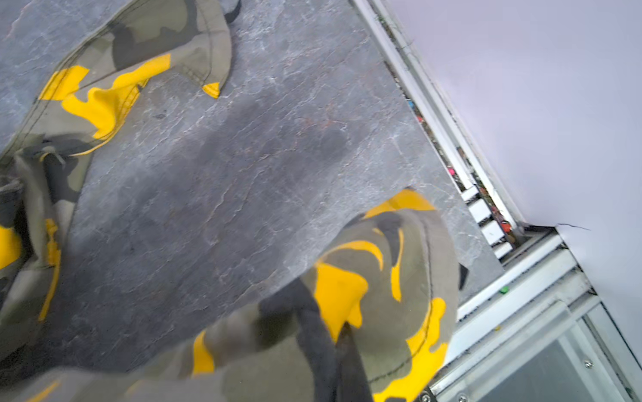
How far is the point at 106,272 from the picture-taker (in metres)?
0.33

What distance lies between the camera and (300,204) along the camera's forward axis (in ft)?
1.10

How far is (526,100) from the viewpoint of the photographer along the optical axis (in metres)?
0.28

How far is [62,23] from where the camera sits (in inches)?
12.91

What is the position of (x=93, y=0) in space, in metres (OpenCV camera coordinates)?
(-0.271, -0.223, 0.330)

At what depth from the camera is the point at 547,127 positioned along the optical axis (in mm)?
277

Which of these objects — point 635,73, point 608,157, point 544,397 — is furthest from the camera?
point 544,397

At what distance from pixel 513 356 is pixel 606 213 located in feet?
0.58

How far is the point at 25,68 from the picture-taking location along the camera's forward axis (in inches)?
12.80

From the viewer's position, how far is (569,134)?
0.26m

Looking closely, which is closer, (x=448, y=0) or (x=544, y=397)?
(x=448, y=0)

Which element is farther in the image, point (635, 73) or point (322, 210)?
point (322, 210)

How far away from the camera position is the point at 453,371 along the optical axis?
34.2 cm

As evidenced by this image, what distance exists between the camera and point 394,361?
9.2 cm

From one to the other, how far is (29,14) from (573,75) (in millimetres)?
568

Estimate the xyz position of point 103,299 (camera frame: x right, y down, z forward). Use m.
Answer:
(-0.233, 0.097, 0.324)

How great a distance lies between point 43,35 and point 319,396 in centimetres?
46.9

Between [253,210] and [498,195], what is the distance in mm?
329

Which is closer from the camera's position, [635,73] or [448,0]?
[635,73]

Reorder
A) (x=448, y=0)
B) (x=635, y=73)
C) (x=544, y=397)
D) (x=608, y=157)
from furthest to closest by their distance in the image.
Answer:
1. (x=544, y=397)
2. (x=448, y=0)
3. (x=608, y=157)
4. (x=635, y=73)

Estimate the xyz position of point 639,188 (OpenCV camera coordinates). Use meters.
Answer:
(0.266, -0.010, 0.235)

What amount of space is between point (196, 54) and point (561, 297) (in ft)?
1.65

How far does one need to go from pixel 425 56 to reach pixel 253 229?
1.032 ft
